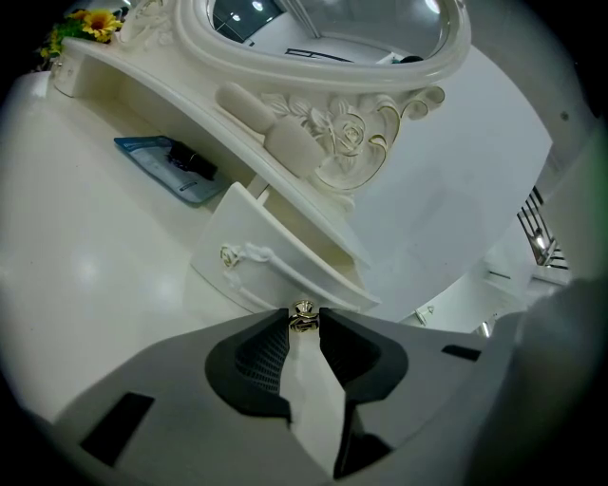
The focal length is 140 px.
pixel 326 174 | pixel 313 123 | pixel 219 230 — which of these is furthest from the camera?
pixel 326 174

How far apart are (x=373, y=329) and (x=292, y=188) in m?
0.114

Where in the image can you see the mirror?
(322, 18)

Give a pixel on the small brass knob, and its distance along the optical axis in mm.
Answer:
(304, 317), 101 mm

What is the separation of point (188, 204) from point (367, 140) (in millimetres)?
271

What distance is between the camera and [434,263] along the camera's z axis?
377 millimetres

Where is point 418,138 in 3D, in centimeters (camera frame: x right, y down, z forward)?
(42.8, -38.8, 38.4)

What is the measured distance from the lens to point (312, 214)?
0.124m

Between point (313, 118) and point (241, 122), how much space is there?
111 millimetres

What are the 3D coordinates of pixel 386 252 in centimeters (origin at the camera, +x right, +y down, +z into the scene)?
(27.9, 3.8, 45.1)

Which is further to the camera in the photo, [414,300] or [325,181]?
[414,300]

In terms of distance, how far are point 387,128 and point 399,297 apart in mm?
489

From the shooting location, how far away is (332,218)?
0.520 ft

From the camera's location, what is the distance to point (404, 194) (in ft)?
1.392

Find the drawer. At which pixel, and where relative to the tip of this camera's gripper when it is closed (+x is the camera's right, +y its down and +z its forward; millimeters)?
(285, 252), offset (-21, -45, -13)

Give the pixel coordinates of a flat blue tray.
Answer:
(167,167)

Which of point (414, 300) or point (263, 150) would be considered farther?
point (414, 300)

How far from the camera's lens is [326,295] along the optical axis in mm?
107

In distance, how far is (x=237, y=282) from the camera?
0.107 metres

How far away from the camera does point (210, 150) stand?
0.550 ft

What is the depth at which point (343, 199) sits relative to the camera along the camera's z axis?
0.831ft
